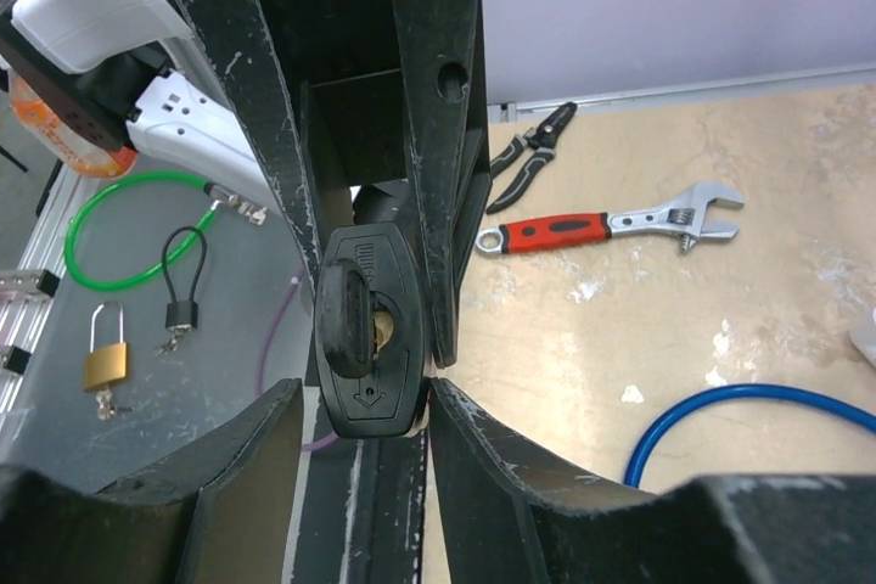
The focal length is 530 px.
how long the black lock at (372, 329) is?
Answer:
About 2.2 inches
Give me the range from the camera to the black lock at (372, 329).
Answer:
About 4.9 inches
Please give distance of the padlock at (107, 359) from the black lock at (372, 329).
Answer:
About 22.5 inches
